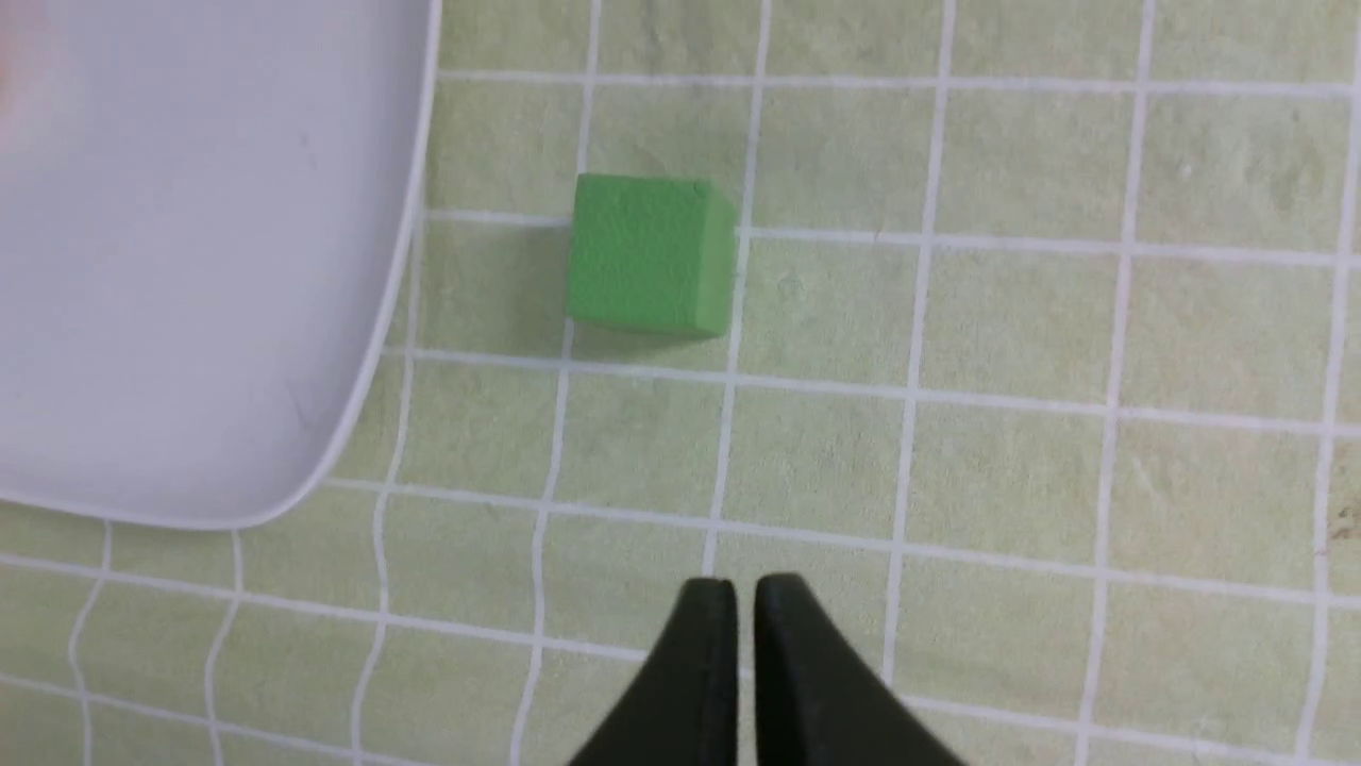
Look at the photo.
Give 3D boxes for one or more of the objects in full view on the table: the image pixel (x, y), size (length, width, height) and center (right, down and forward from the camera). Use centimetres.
- green cube: [658, 255]; [3.6, 3.6, 3.5]; [-0.5, -3.0, 24.6] cm

